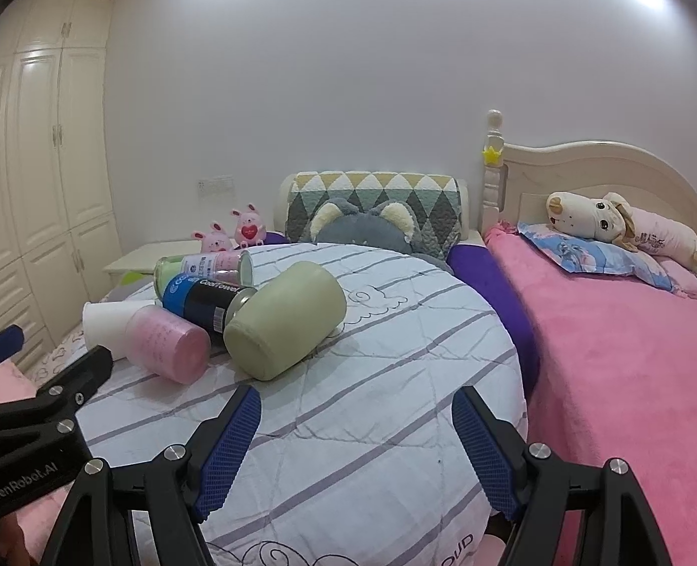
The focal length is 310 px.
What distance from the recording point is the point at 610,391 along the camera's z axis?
371 millimetres

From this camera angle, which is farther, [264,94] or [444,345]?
[264,94]

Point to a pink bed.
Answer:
(635, 358)

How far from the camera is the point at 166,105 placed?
1245 millimetres

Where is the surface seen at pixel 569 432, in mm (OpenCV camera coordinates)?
(366, 238, 367)

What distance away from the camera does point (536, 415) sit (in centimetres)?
50.3

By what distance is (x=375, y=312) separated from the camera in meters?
0.35

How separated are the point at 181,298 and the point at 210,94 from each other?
4.590ft

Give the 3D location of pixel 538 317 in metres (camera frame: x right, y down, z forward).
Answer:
(0.437, 0.071, 0.610)

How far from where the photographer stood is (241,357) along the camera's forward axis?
24.5 centimetres

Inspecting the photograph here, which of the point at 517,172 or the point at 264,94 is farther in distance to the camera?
the point at 264,94

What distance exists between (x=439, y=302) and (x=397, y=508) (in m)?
0.26

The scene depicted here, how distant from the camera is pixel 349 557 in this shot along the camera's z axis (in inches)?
4.59

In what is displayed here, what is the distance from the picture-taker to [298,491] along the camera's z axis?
0.15 metres

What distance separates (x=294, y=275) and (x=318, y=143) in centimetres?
112.0

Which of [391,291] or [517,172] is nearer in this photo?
[391,291]

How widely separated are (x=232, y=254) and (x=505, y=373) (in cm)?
33.6

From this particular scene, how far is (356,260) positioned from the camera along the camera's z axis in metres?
0.50
